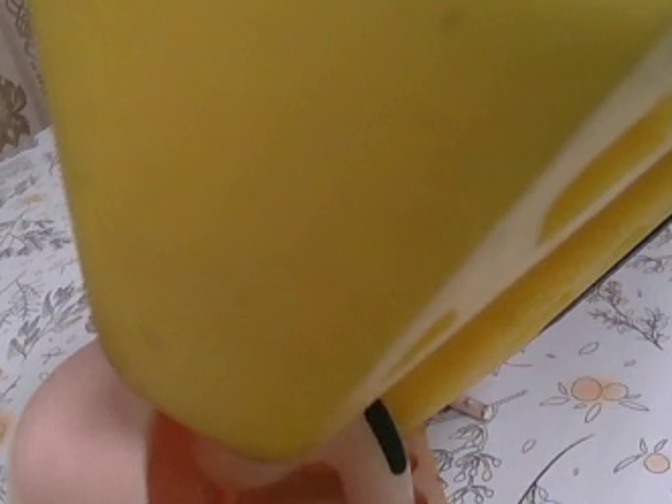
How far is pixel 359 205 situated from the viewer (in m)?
0.04

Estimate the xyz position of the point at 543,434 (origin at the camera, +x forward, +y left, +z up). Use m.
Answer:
(0.272, -0.073, -0.064)

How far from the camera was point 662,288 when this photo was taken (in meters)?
0.33

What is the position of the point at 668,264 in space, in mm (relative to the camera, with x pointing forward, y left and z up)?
(343, -145, -6)

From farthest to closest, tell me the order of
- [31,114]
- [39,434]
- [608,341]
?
[31,114], [608,341], [39,434]

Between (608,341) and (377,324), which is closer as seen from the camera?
(377,324)

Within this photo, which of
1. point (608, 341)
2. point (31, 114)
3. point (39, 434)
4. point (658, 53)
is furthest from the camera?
point (31, 114)

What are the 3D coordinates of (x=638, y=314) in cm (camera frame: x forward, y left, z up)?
(31.9, -12.3, -2.6)

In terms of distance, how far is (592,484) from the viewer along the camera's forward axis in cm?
24.8

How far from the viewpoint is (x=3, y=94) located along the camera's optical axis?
72.4 cm

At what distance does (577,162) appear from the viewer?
0.04m

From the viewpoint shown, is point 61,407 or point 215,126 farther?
point 61,407

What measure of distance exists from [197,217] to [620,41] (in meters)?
0.02

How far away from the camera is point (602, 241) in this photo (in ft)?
0.26

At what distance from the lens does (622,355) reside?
0.30m

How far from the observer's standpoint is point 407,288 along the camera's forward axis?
0.120 feet

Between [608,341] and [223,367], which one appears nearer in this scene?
[223,367]

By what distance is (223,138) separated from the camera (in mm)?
37

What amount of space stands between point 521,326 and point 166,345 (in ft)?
0.15

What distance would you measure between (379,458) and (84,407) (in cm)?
2.6
